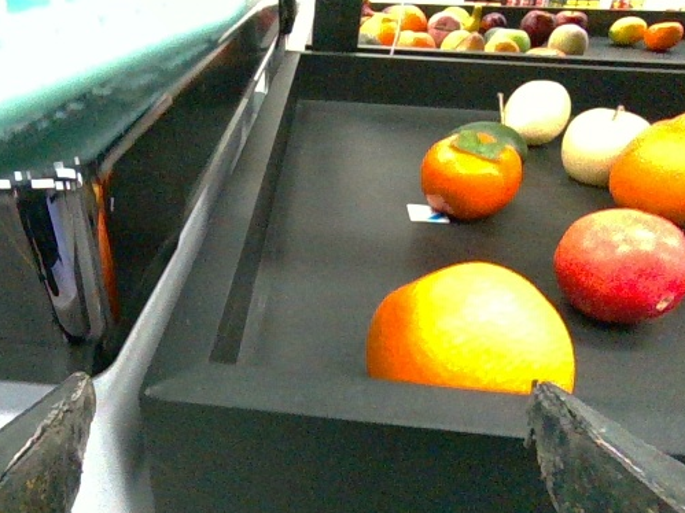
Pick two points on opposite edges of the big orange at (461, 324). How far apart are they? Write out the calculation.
Actual span ≈ 8.2 cm
Opposite edges: (374, 316), (570, 334)
Apparent span = √((570 - 374)² + (334 - 316)²) = 197 px
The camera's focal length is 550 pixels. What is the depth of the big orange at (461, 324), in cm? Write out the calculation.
Depth = focal length × actual span / apparent span = 550 × 8.2 / 197 = 22.9 cm
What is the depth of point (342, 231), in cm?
46.5
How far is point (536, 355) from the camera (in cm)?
21.2
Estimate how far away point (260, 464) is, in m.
0.188
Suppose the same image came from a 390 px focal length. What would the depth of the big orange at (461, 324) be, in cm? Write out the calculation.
Depth = focal length × actual span / apparent span = 390 × 8.2 / 197 = 16.2 cm
